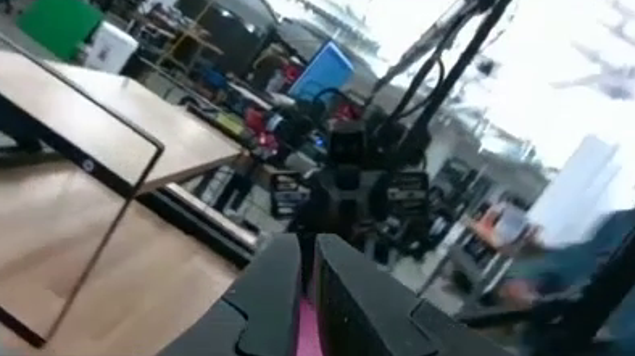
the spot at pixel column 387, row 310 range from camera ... 7.3 centimetres
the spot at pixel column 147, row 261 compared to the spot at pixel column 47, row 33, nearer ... the spot at pixel column 147, row 261
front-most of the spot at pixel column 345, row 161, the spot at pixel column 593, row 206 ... the spot at pixel column 345, row 161
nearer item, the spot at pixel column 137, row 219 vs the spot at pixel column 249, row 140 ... the spot at pixel column 137, row 219
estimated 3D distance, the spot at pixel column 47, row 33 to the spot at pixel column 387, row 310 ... 572.0 centimetres
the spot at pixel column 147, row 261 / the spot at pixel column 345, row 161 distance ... 26.4 centimetres
